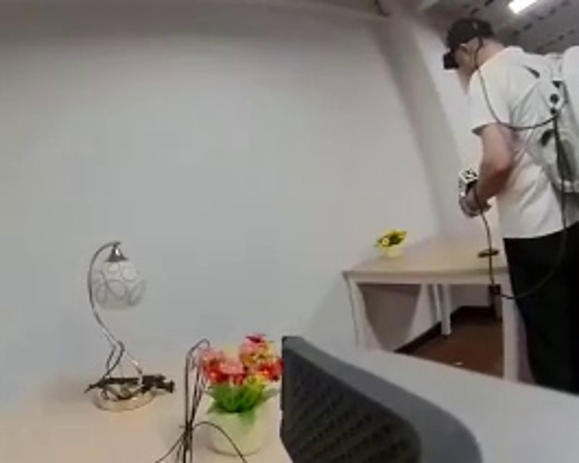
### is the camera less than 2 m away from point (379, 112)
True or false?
False.

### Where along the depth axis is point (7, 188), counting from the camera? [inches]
42 in.

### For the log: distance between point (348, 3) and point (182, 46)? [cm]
164 cm.

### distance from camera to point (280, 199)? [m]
1.97 m.

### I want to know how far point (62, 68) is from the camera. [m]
1.20 m.

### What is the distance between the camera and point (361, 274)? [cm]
218 cm.

